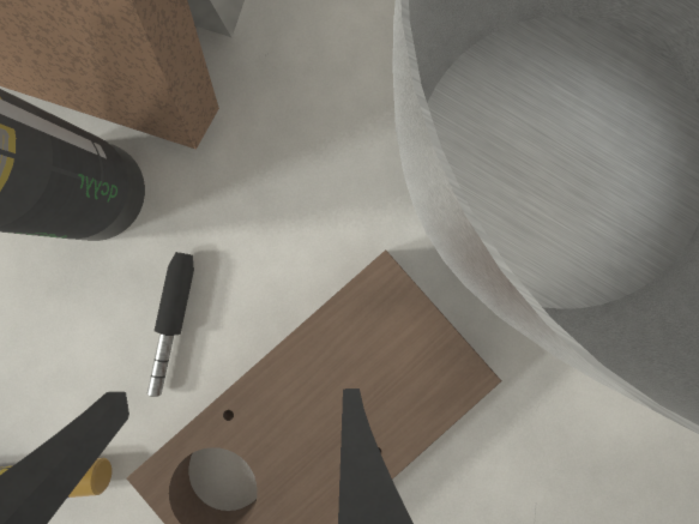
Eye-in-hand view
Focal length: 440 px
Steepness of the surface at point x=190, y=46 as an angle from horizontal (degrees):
90
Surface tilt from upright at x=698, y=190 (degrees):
90
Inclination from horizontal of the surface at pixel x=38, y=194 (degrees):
90
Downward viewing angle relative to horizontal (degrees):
88
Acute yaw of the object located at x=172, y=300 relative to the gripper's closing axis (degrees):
79
